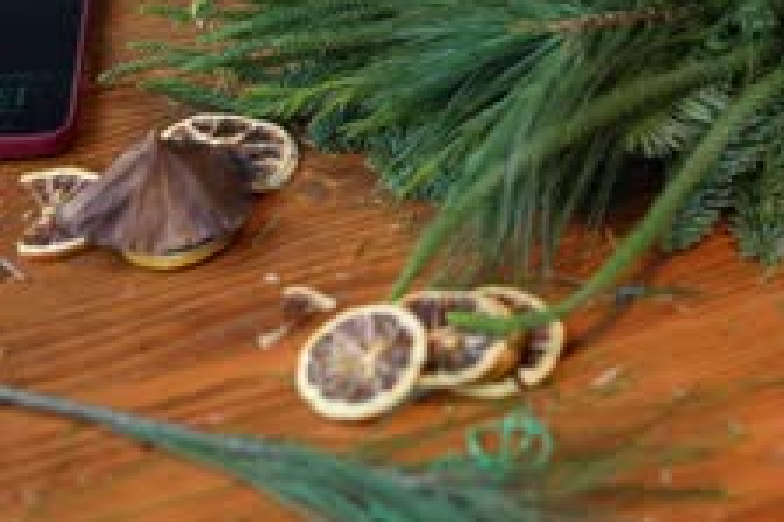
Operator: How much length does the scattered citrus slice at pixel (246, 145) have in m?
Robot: 0.05 m
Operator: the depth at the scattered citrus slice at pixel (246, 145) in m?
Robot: 1.22 m
